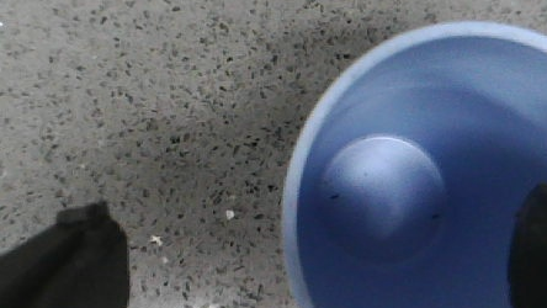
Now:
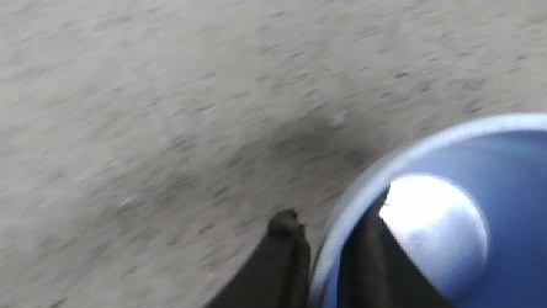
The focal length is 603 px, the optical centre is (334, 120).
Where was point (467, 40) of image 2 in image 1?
out of view
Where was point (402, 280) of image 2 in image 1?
on the gripper
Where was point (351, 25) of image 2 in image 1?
out of view
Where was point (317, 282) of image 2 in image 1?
on the gripper
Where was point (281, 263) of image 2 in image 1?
on the gripper
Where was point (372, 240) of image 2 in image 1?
on the gripper
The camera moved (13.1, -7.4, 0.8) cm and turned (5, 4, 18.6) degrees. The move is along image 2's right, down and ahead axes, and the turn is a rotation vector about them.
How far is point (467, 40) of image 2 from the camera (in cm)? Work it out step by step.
Match in image 1: out of view, so can't triangulate
Depth ≈ 27.2 cm
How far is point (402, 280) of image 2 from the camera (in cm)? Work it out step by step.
Match in image 1: it moves with the camera, so can't triangulate
Depth ≈ 9.2 cm
